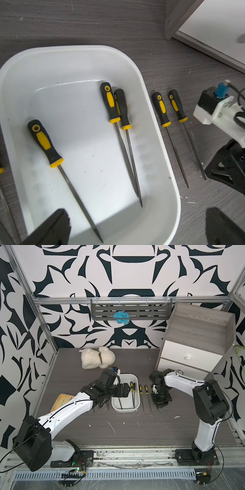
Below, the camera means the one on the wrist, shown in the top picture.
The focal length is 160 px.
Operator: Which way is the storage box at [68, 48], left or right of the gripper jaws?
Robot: Looks like left.
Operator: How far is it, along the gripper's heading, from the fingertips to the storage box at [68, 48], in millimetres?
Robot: Still 145 millimetres.
